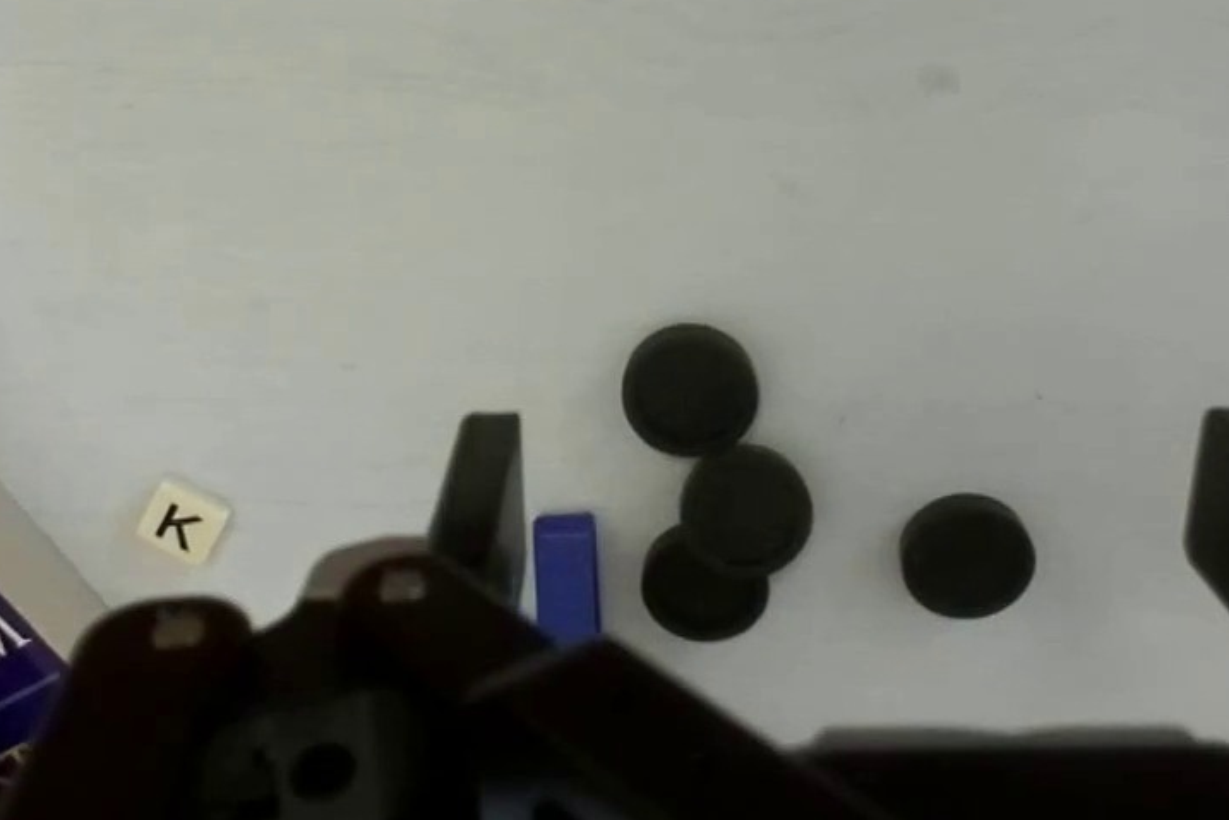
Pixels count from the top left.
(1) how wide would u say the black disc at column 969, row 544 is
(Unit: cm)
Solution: 3.0
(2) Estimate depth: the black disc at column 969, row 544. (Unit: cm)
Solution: 29.3
